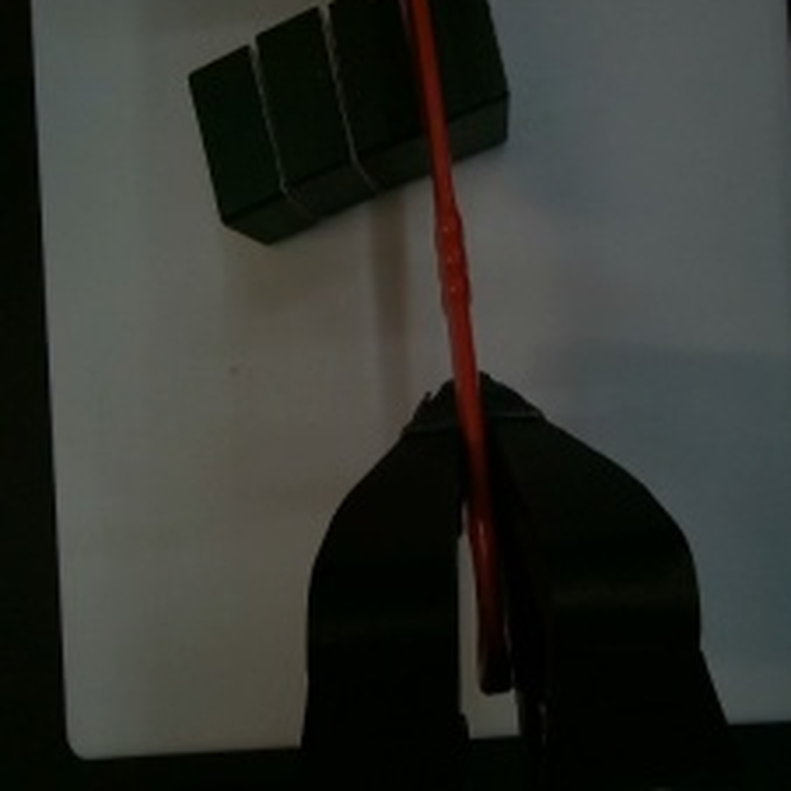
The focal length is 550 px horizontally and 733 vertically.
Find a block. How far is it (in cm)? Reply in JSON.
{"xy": [239, 159], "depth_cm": 15.2}
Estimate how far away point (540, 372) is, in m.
0.191
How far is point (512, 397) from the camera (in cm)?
12.1
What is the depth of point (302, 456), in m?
0.194
